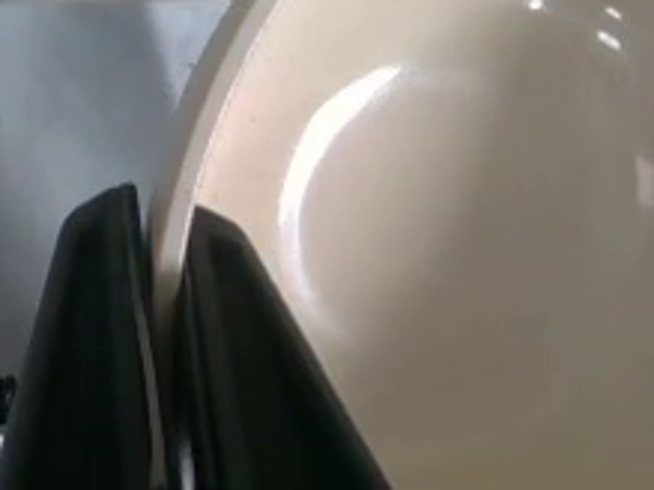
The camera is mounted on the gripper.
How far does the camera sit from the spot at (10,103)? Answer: About 77.5 cm
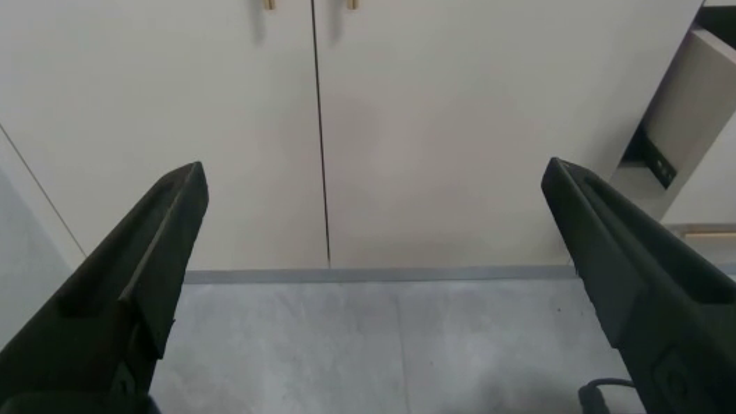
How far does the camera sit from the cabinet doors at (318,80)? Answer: About 51.1 cm
